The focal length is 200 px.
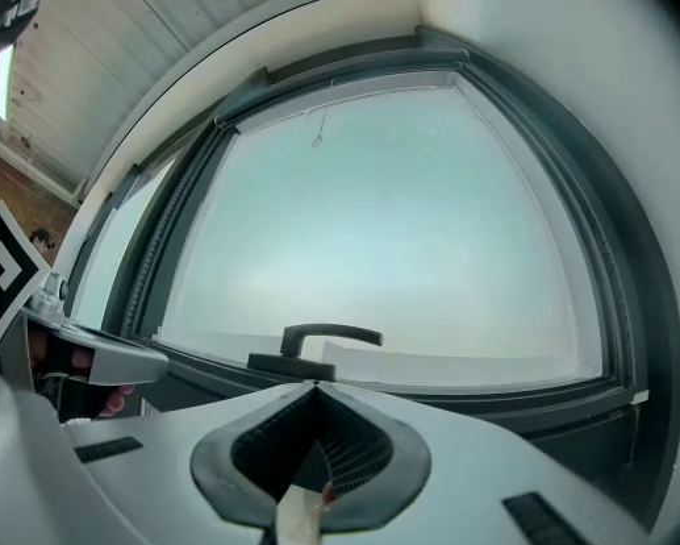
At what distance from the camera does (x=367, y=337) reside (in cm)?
20.0

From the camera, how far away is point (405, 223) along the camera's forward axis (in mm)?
295

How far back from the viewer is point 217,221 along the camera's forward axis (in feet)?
1.40

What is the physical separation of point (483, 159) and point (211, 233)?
0.60 metres

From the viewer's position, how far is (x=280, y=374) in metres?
0.20

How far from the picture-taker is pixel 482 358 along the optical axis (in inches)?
7.73

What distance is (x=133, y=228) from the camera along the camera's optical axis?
0.64 metres

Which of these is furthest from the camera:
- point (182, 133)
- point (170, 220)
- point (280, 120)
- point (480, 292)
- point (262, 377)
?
point (182, 133)

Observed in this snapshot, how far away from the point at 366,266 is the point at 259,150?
51.1cm

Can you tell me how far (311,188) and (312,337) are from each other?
11.37 inches

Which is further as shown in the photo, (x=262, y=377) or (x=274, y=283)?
(x=274, y=283)

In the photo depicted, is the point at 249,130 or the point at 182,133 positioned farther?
the point at 182,133

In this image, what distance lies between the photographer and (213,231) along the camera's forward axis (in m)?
0.42

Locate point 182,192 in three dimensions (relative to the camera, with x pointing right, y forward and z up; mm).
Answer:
(-425, 428, 229)

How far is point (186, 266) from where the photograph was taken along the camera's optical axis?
396mm

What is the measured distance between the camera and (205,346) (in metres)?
0.29

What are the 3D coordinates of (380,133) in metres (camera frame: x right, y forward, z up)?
(0.099, 0.407, 0.316)

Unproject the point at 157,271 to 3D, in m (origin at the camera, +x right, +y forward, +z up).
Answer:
(-0.427, 0.353, 0.008)

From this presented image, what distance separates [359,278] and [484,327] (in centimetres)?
17.1

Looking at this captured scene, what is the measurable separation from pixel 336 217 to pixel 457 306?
0.738 ft

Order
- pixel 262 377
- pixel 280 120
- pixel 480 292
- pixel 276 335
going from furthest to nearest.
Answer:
1. pixel 280 120
2. pixel 276 335
3. pixel 480 292
4. pixel 262 377

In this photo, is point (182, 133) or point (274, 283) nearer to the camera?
point (274, 283)

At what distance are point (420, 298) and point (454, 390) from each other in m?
0.11
